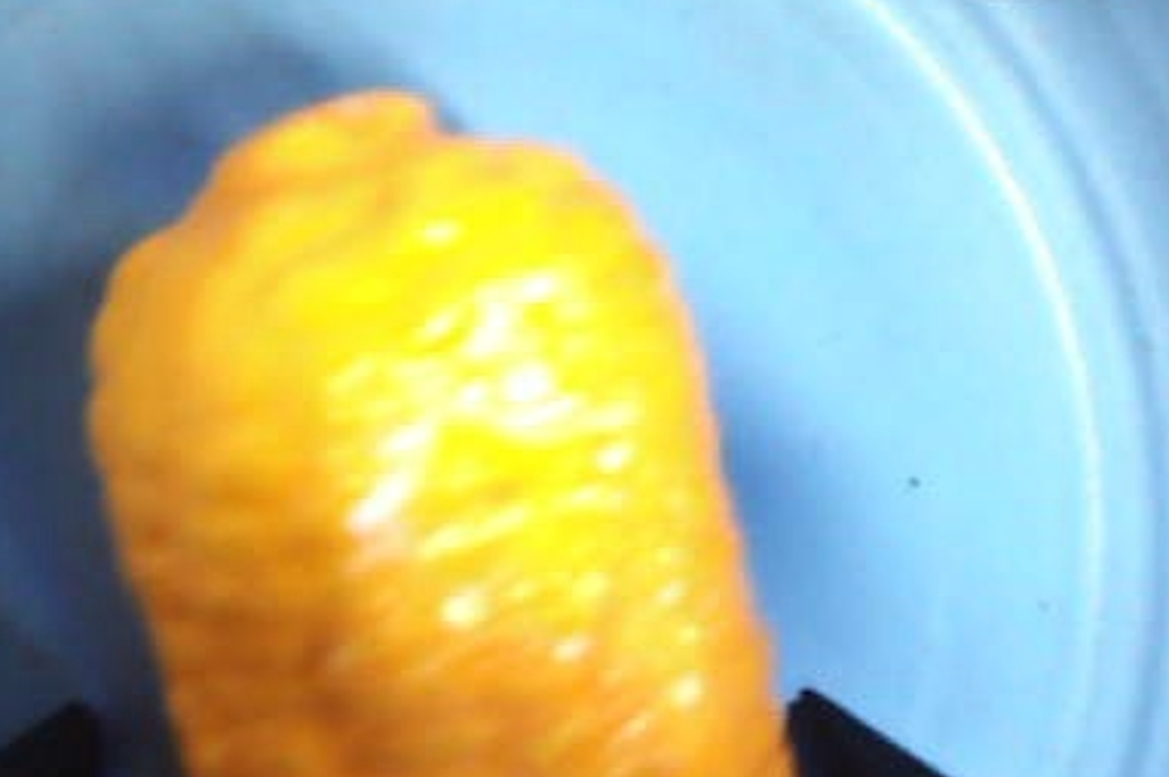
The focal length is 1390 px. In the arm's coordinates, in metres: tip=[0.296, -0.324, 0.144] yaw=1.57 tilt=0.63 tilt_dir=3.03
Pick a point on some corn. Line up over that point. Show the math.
Corn: at (426, 677)
Where the gripper would land: (459, 735)
Offset right in the image ~ -0.004 m
Offset up in the image ~ 0.002 m
Image right, in the arm's axes = (cos(yaw), sin(yaw)) = (cos(1.57), sin(1.57)) = (0.001, 1.000)
Image up, in the arm's axes = (-sin(yaw), cos(yaw)) = (-1.000, 0.001)
Move = offset right * image right + offset up * image up = -0.004 * (0.001, 1.000) + 0.002 * (-1.000, 0.001) = (-0.002, -0.004) m
New position = tip + move = (0.296, -0.324) + (-0.002, -0.004) = (0.294, -0.328) m
Length of the move = sqrt((-0.002)**2 + (-0.004)**2) = 0.004 m
Lined up before moving (within 0.02 m)? 0.004 < 0.02, so yes
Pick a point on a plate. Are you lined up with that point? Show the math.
Plate: at (977, 279)
Where the gripper would land: (459, 735)
Offset right in the image ~ 0.061 m
Offset up in the image ~ 0.051 m
Image right, in the arm's axes = (cos(yaw), sin(yaw)) = (cos(1.57), sin(1.57)) = (0.001, 1.000)
Image up, in the arm's axes = (-sin(yaw), cos(yaw)) = (-1.000, 0.001)
Move = offset right * image right + offset up * image up = 0.061 * (0.001, 1.000) + 0.051 * (-1.000, 0.001) = (-0.051, 0.061) m
New position = tip + move = (0.296, -0.324) + (-0.051, 0.061) = (0.245, -0.263) m
Length of the move = sqrt((-0.051)**2 + 0.061**2) = 0.080 m
Lined up (within 0.02 m)? 0.080 >= 0.02, so no
